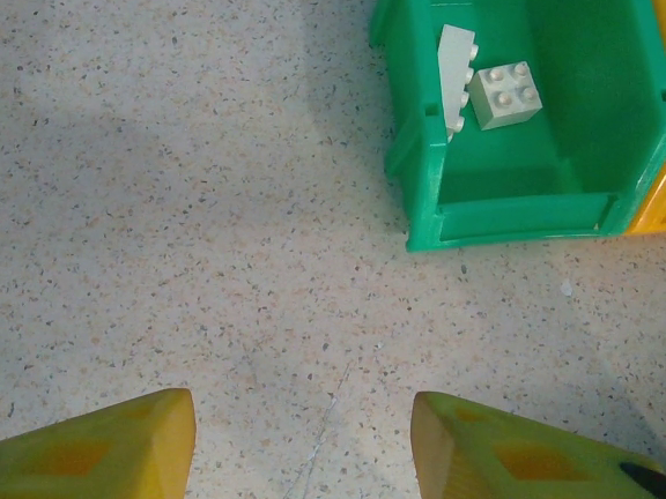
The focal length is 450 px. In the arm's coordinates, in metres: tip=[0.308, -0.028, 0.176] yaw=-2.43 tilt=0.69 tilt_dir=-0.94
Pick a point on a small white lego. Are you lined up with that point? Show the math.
Small white lego: pixel (505, 97)
Where the gripper would land, going straight down: (285, 373)
Error right in the picture ≈ 0.129 m
Error up in the picture ≈ 0.159 m
Picture right, in the arm's axes = (cos(yaw), sin(yaw)) = (cos(-2.43), sin(-2.43)) = (-0.757, -0.653)
Picture up, in the arm's axes = (-sin(yaw), cos(yaw)) = (0.653, -0.757)
Move = error right × picture right + error up × picture up = 0.129 × (-0.757, -0.653) + 0.159 × (0.653, -0.757) = (0.006, -0.205) m
New position = tip + move = (0.308, -0.028) + (0.006, -0.205) = (0.314, -0.233) m
Length of the move = √(0.006² + (-0.205)²) = 0.205 m
Lined up (within 0.02 m)? 0.205 ≥ 0.02, so no
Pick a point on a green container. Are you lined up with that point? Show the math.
Green container: pixel (569, 172)
Where the gripper would land, going straight down: (285, 373)
Error right in the picture ≈ 0.171 m
Error up in the picture ≈ 0.118 m
Picture right, in the arm's axes = (cos(yaw), sin(yaw)) = (cos(-2.43), sin(-2.43)) = (-0.757, -0.653)
Picture up, in the arm's axes = (-sin(yaw), cos(yaw)) = (0.653, -0.757)
Move = error right × picture right + error up × picture up = 0.171 × (-0.757, -0.653) + 0.118 × (0.653, -0.757) = (-0.052, -0.201) m
New position = tip + move = (0.308, -0.028) + (-0.052, -0.201) = (0.256, -0.229) m
Length of the move = √((-0.052)² + (-0.201)²) = 0.208 m
Lined up (within 0.02 m)? 0.208 ≥ 0.02, so no
